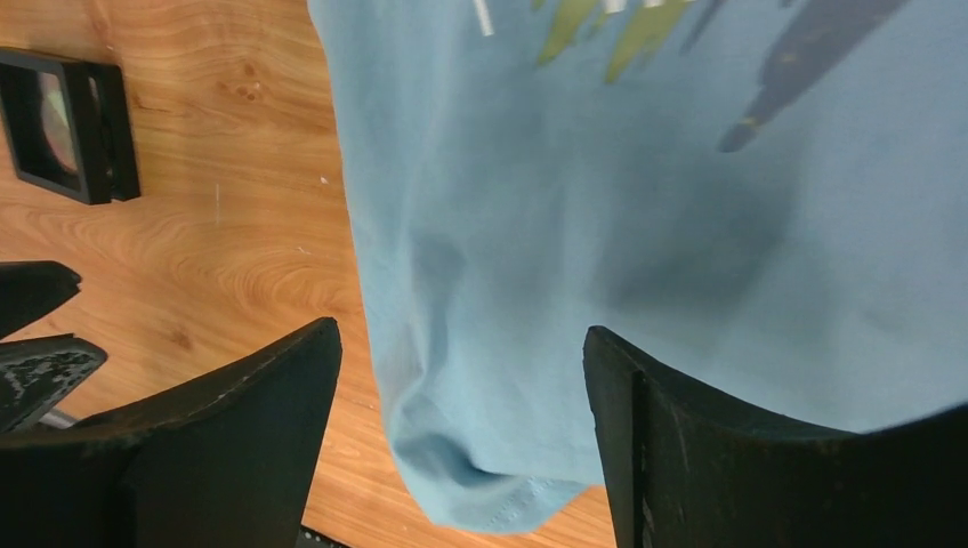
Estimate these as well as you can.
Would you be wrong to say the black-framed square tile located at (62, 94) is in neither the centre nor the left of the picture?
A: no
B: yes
B

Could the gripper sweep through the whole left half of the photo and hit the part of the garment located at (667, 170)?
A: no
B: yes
A

